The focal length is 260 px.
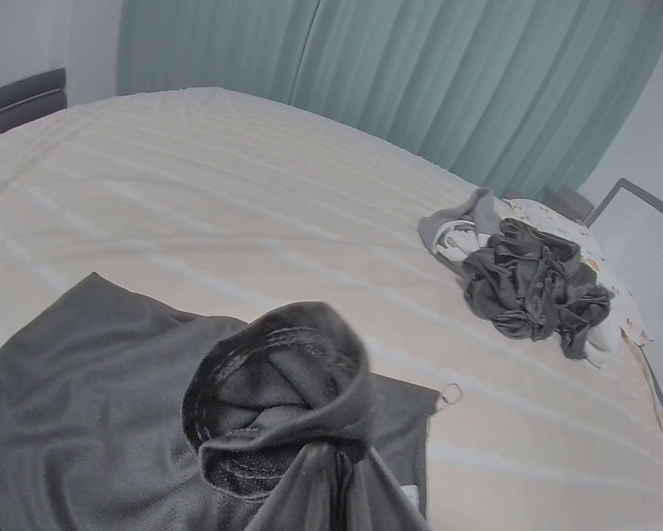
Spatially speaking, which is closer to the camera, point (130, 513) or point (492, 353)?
point (130, 513)

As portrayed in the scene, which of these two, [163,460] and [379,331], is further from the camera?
[379,331]

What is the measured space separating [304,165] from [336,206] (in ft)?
0.539

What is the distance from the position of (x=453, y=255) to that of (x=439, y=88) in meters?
1.265

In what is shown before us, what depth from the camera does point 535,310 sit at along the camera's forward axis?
315 millimetres

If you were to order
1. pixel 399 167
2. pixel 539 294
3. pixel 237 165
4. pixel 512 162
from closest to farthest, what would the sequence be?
pixel 539 294 → pixel 237 165 → pixel 399 167 → pixel 512 162

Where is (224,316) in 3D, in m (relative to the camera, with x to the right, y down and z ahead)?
(-0.086, 0.038, 0.194)

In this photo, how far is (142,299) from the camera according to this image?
0.581 ft

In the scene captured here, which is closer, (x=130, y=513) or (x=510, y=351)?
(x=130, y=513)

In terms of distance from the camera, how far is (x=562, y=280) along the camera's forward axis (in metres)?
0.322

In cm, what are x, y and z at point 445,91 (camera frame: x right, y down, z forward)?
(57.0, -91.9, 116.4)

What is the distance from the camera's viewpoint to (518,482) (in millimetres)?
146

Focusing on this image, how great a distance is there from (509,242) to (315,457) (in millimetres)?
367

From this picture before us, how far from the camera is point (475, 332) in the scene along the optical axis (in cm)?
28.4

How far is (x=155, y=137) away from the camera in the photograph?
461 mm

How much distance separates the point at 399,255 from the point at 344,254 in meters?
0.089

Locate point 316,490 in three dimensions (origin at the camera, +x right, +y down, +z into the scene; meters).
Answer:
(-0.005, 0.061, 0.054)

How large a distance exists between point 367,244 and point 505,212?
32.22 inches

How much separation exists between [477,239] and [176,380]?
0.401 meters

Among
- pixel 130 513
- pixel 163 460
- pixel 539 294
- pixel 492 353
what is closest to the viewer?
pixel 130 513

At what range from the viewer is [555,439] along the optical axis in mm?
189

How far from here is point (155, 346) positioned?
0.496 feet

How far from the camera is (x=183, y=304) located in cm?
19.4
